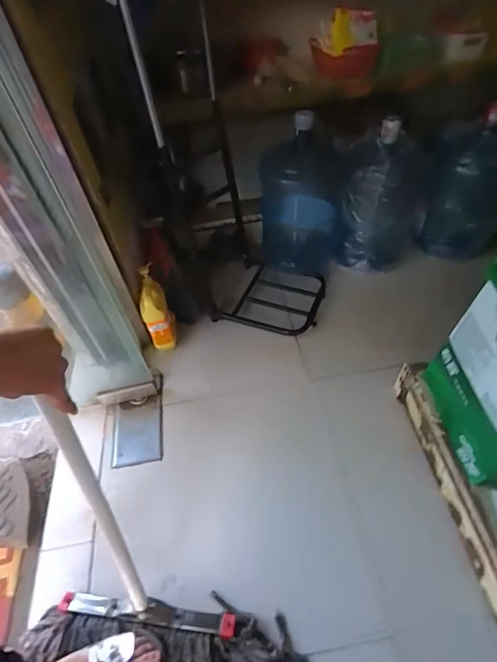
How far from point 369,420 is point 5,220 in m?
1.040

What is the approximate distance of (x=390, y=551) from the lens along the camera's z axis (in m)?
0.868

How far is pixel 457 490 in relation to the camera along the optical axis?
0.805m

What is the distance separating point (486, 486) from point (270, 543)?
0.515m

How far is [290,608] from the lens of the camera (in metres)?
0.823

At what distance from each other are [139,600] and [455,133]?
1.570m

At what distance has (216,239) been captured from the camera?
143.9 centimetres

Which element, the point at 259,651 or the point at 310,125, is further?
the point at 310,125

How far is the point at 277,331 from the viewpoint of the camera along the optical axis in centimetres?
121.6

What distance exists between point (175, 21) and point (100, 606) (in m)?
1.263

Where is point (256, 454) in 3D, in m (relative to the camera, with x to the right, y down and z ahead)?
(0.022, 0.355, 1.071)

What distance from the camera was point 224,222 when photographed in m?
1.426

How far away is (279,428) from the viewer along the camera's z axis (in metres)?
1.093

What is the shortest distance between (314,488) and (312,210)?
0.900 m

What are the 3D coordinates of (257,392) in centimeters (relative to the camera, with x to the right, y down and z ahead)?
(2.7, 18.8, 113.8)

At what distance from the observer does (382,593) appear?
81.5 cm

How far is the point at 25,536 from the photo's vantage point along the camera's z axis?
3.187ft

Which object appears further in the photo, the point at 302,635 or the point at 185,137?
the point at 185,137

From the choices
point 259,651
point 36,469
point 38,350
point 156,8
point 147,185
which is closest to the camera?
point 38,350

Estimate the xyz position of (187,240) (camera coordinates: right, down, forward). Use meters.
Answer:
(-0.228, -0.339, 1.402)

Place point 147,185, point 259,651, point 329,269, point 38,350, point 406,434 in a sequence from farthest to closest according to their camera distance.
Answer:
point 329,269
point 147,185
point 406,434
point 259,651
point 38,350

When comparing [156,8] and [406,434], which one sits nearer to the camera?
[156,8]

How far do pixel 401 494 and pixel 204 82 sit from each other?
1.325 metres
